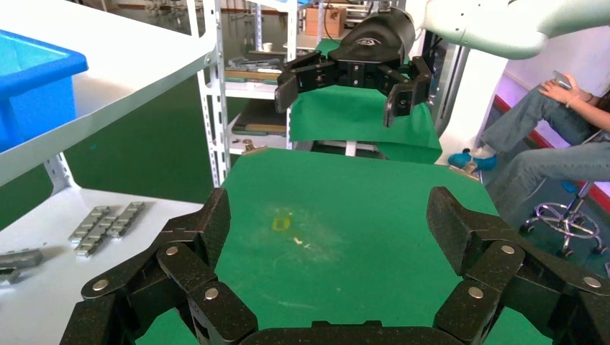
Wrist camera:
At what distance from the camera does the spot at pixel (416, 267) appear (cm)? 51.0 cm
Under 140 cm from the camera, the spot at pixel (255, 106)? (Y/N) N
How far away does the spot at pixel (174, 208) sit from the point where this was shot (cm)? 76.9 cm
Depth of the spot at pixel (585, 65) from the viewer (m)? 2.116 m
